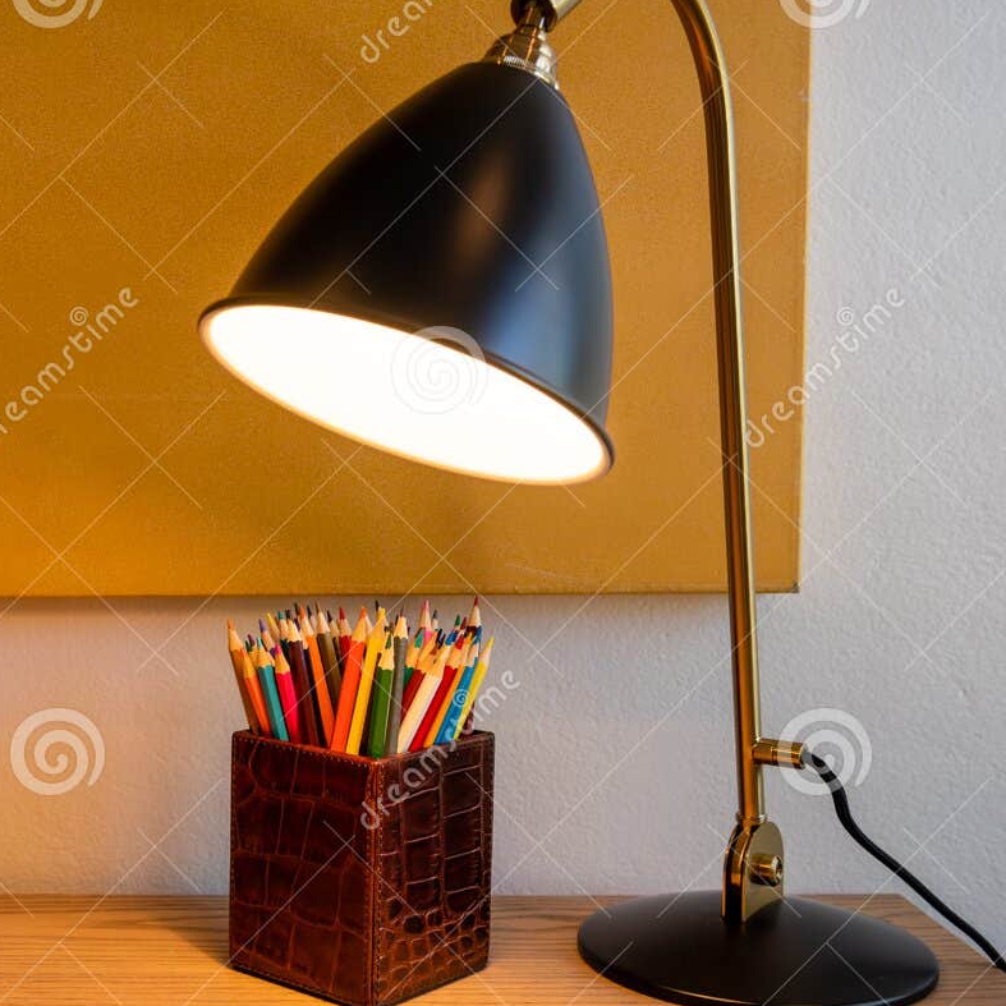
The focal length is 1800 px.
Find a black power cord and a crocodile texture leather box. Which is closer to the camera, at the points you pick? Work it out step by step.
Black power cord: at (899, 867), depth ≈ 78.1 cm
Crocodile texture leather box: at (361, 867), depth ≈ 69.7 cm
Depths: 69.7 < 78.1
Closer to the camera: crocodile texture leather box
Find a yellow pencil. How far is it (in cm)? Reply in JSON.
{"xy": [367, 683], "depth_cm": 71.6}
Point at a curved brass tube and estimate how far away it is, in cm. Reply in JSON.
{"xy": [730, 348], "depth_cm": 73.3}
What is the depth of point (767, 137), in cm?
83.2
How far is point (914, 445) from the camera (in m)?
0.859
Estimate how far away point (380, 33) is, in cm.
82.6
